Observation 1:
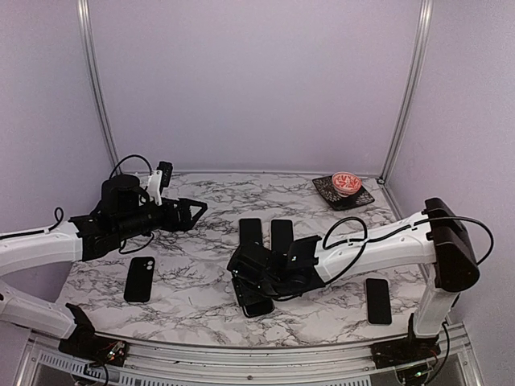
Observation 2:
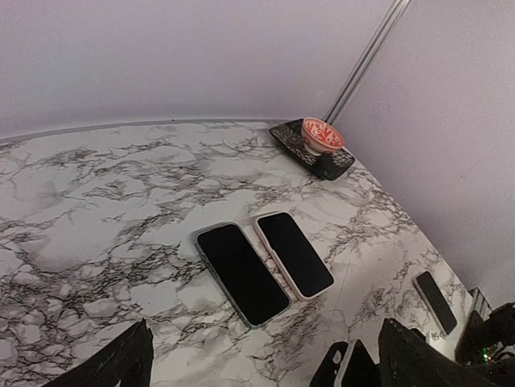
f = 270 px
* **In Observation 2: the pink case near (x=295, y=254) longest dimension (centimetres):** 15
